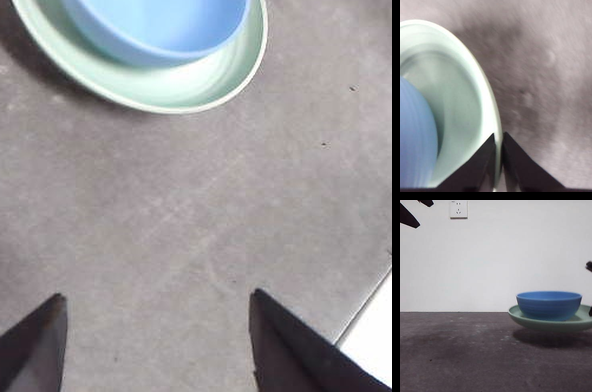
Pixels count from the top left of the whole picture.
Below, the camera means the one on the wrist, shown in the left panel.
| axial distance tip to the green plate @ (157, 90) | 0.313m |
